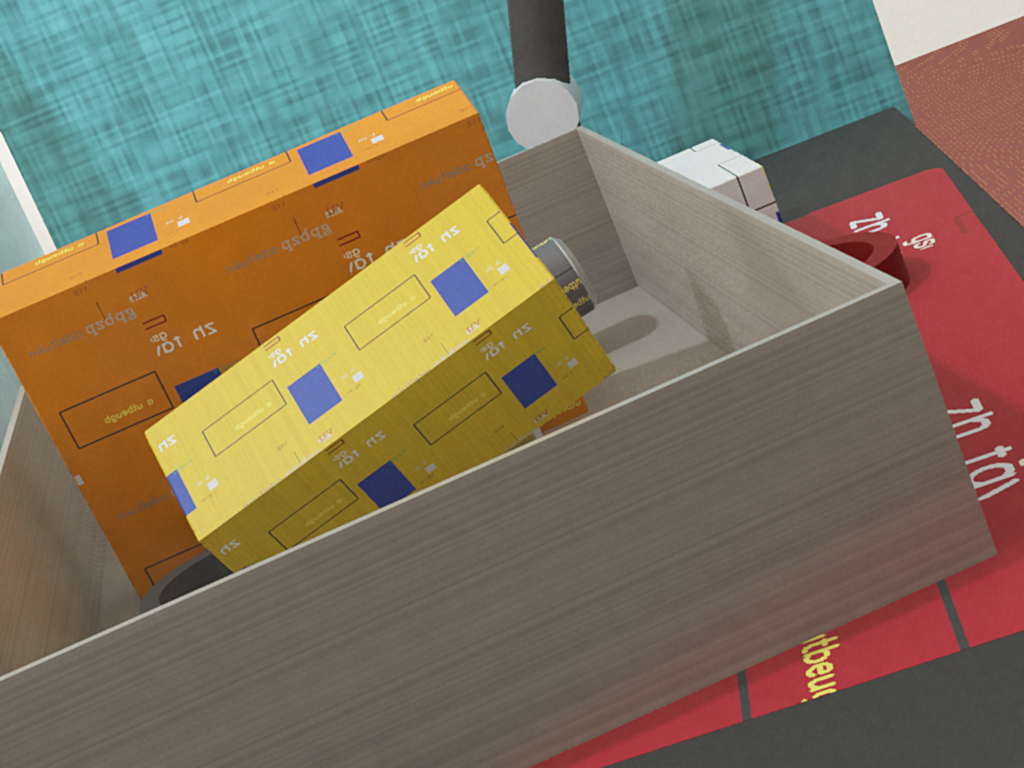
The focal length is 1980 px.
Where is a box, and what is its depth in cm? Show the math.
Location: (381, 389)
Endpoints: (196, 536), (551, 274)
Size in the image = sqrt((551 - 196)^2 + (536 - 274)^2) = 441 px
True size ≈ 18.5 cm
Depth = focal length * true size / size in the image = 1980 * 18.5 / 441 = 83.1 cm
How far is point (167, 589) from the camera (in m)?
1.06
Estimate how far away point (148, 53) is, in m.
1.57
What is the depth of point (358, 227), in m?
1.05
